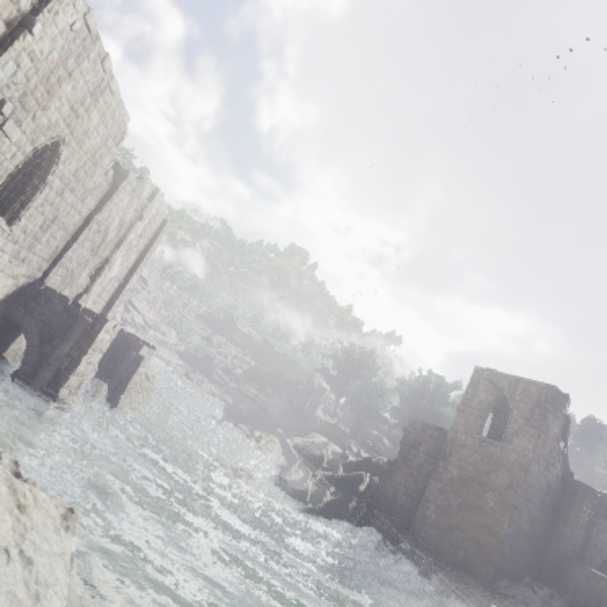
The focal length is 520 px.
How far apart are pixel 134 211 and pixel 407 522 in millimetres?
25517

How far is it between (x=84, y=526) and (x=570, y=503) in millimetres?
27813

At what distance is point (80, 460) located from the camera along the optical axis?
1847cm

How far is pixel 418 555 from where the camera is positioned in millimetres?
31306

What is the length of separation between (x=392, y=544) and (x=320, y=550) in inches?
240

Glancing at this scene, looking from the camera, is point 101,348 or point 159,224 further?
point 159,224

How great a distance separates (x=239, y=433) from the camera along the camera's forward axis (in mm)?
38549

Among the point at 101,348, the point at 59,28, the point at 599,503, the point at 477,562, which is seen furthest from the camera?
the point at 599,503

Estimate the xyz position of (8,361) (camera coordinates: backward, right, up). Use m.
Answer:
(-21.10, -11.17, -1.99)

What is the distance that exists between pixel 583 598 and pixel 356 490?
1595cm

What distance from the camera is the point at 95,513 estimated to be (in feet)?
51.4

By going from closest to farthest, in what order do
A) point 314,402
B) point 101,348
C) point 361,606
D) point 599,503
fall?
point 101,348 < point 361,606 < point 599,503 < point 314,402

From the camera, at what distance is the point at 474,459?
1312 inches

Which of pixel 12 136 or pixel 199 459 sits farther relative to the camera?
pixel 199 459

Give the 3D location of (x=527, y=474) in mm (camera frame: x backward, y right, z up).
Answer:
(-30607, 12734, -9294)

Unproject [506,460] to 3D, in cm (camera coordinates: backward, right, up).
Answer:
(-3159, 1193, -886)

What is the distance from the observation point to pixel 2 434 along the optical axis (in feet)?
50.1

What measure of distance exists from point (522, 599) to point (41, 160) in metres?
29.3

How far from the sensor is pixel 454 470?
34.0 meters

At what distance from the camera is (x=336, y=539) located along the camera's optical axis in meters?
30.4

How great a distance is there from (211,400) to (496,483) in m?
24.6

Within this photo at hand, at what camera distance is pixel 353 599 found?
24008 mm

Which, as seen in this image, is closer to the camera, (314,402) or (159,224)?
(159,224)
